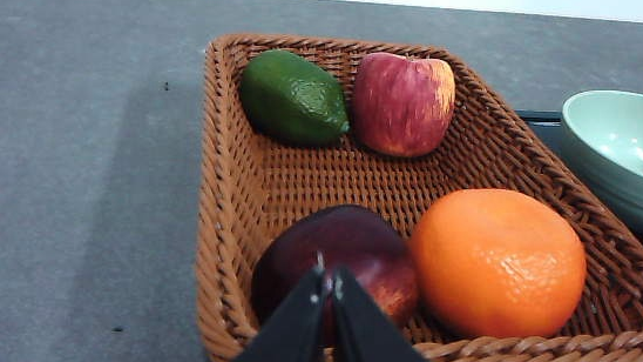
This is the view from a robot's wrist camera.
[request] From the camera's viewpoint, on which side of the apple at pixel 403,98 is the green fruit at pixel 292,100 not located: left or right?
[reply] Right.
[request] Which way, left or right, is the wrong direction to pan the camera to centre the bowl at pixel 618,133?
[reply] Left.
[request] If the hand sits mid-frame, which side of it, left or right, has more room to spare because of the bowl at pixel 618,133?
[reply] Left.
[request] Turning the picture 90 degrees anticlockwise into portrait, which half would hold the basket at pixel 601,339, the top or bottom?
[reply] Top.
